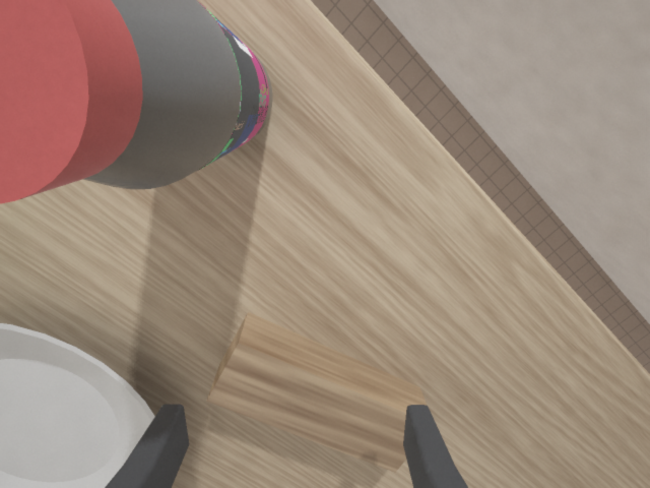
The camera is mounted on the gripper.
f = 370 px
What's the distance to the plate at (62, 414) from the camera position? Reply in plain English.
=> Estimated at 8.1 in.
Is point (70, 367) farther from the camera than the bottle at (99, 93), or is it the other way around? Reply in plain English.
=> point (70, 367)
Measure the straight-line distance from the plate at (62, 414) to the bottle at (99, 93). Reply in plain English.
=> Close to 9.2 in.
Which one is less deep in the scene, point (409, 401) or point (629, 293)? Reply in plain English.
=> Point (409, 401) is nearer the lens.
Say which is more distant from the camera: point (446, 390) or point (342, 173). Reply in plain English.
=> Point (446, 390).
How far away does point (336, 154) sit from the point where this was shot? Reply in plain English.
=> 6.5 in or so.
From the camera, how far is point (447, 197)? Reply in plain English.
=> That's 6.8 in.
